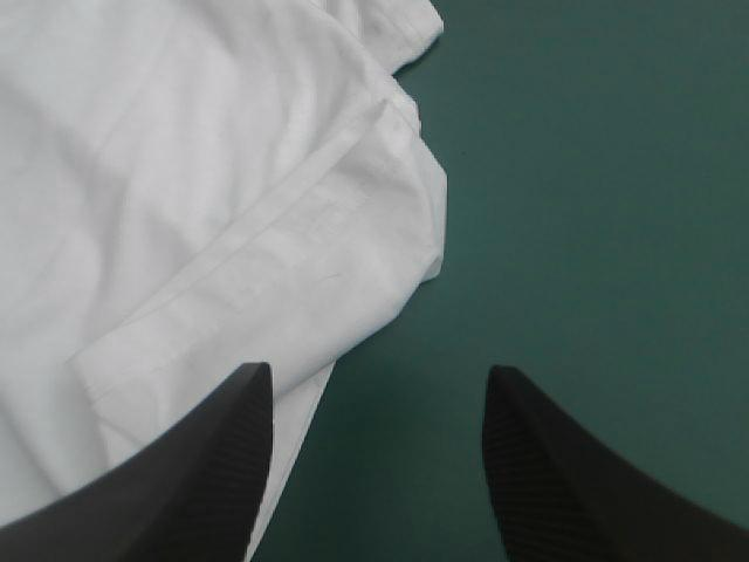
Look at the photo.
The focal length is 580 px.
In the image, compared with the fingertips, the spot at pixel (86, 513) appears lower.
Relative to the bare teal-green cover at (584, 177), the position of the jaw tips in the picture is lower.
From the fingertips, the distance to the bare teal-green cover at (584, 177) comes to 21.5 centimetres.
